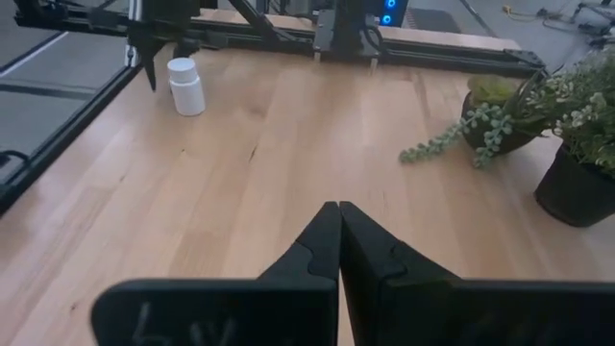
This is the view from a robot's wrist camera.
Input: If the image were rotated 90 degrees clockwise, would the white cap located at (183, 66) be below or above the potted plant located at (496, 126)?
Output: Above
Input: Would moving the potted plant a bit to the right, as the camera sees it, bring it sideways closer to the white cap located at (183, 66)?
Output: No
